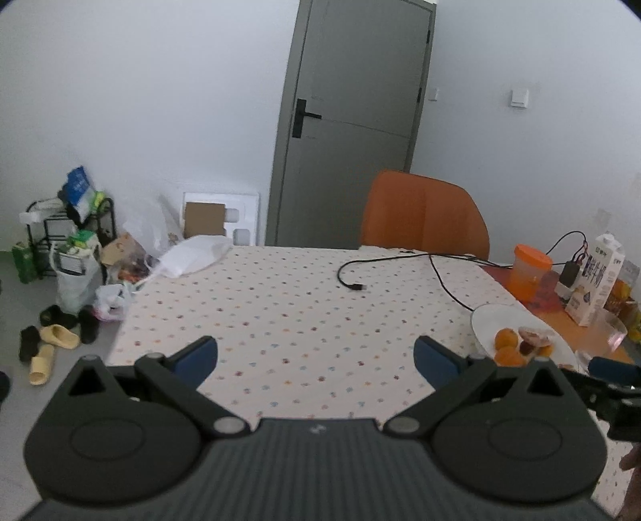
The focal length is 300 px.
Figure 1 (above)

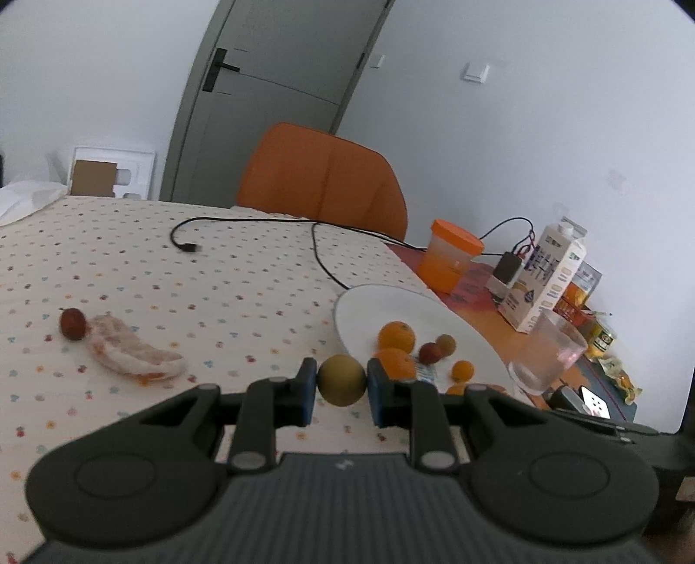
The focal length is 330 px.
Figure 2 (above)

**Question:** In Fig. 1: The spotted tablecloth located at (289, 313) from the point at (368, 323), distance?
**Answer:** The distance from the spotted tablecloth located at (289, 313) to the point at (368, 323) is 11.2 cm.

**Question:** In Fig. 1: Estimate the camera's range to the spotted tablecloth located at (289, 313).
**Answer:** The spotted tablecloth located at (289, 313) appears at a camera distance of 40.4 cm.

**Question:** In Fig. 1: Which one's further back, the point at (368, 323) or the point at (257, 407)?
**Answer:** Of the point at (368, 323) and the point at (257, 407), the one farther from the camera is the point at (368, 323).

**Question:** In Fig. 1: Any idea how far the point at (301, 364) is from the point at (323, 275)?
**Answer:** As the crow flies, the point at (301, 364) to the point at (323, 275) is 21.8 cm.

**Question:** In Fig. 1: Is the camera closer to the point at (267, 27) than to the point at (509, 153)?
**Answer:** Nope

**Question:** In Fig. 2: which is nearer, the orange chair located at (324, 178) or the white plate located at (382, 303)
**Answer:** Of the orange chair located at (324, 178) and the white plate located at (382, 303), nearest the camera position is the white plate.

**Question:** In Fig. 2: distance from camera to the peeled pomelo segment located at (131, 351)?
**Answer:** The peeled pomelo segment located at (131, 351) appears at a camera distance of 18.5 cm.

